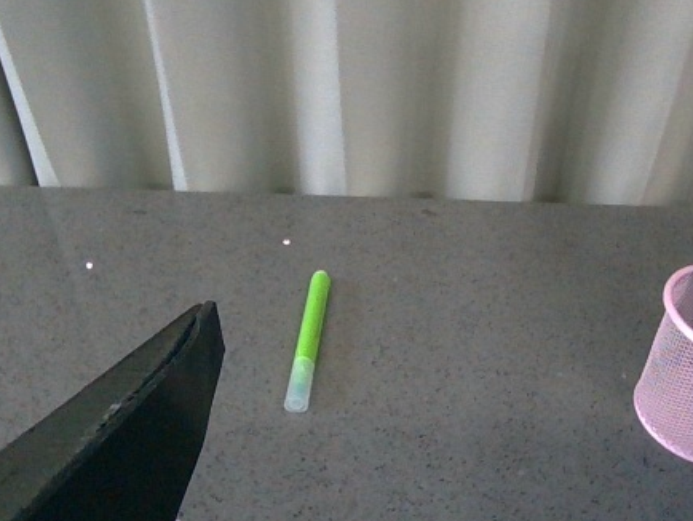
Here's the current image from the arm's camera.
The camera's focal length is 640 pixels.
I need the approach-axis distance from the fingertips to the lime green marker.
A: 230 millimeters
B: 487 millimeters
A
what sideways move puts the gripper in line with the lime green marker?
A: right by 86 millimeters
B: left by 86 millimeters
B
Self-check: in my camera frame, up or down to aim at the lime green marker?
A: down
B: up
A
